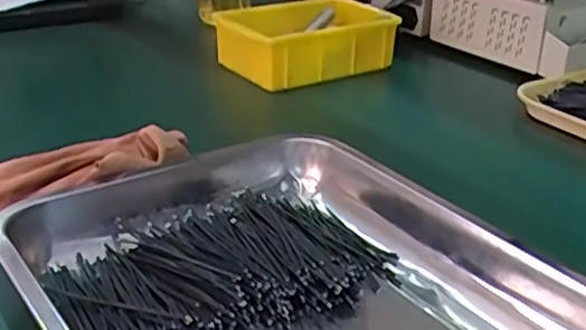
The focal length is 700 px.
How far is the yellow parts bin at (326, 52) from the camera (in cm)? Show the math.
Endpoints: (215, 44), (401, 21)
True span ≈ 22.2 cm
Span in pixels = √((401 − 215)² + (44 − 21)²) = 187 px
Depth = focal length × true span ÷ span in pixels = 700 × 22.2 ÷ 187 = 83.1 cm
